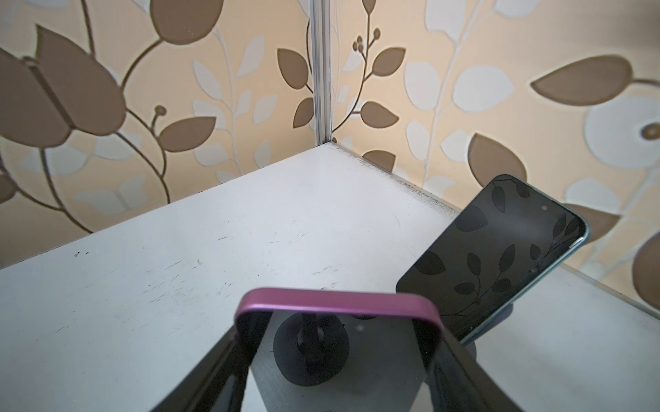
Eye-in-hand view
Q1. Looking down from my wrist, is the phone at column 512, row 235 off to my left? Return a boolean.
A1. False

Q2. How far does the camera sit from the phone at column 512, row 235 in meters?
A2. 0.177 metres.

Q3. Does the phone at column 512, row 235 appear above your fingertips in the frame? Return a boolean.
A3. True.

